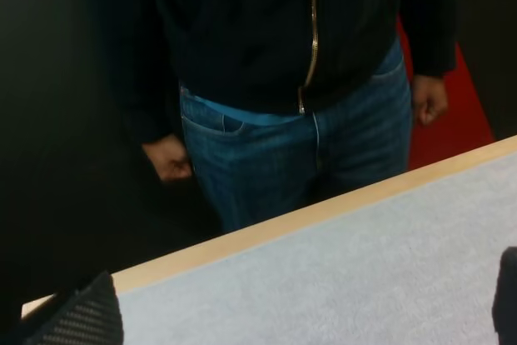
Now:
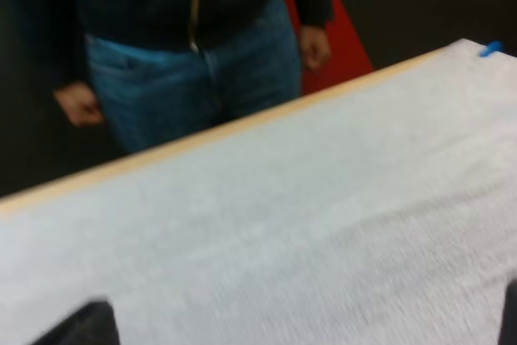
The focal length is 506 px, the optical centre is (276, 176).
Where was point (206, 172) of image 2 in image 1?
[315, 267]
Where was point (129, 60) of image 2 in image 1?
[228, 121]
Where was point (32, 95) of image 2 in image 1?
[115, 138]
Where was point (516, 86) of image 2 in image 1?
out of view
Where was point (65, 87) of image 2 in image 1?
[155, 143]
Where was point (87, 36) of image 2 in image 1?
[183, 89]
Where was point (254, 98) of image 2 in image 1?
[360, 161]
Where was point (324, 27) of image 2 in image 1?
[442, 77]
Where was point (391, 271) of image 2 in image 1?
out of view
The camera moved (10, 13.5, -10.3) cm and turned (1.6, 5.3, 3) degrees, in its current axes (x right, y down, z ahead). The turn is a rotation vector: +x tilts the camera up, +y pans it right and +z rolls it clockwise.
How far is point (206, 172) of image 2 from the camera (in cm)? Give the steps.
Match in image 1: (315, 267)
Lens distortion: small
Without the rotation = (315, 267) rotated by (-1.6, -5.3, -3) degrees = (273, 280)
Shift in y = 280 − 172 = 108 px
Pixels from centre = 280 − 176 = 104 px
Depth = (focal length × move down − pixels from centre × move ahead) / shift = (506 × 13.5 − 104 × (-10.3)) / 108 = (6831 − (-1071.2)) / 108 = 7902.2 / 108 = 73.2 cm
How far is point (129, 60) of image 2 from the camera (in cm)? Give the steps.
Match in image 1: (228, 121)
Lens distortion: small
Without the rotation = (228, 121) rotated by (-1.6, -5.3, -3) degrees = (178, 138)
Shift in y = 138 − 60 = 78 px
Pixels from centre = 138 − 176 = -38 px
Depth = (focal length × move down − pixels from centre × move ahead) / shift = (506 × 13.5 − (-38) × (-10.3)) / 78 = (6831 − 391.4) / 78 = 6439.6 / 78 = 82.6 cm
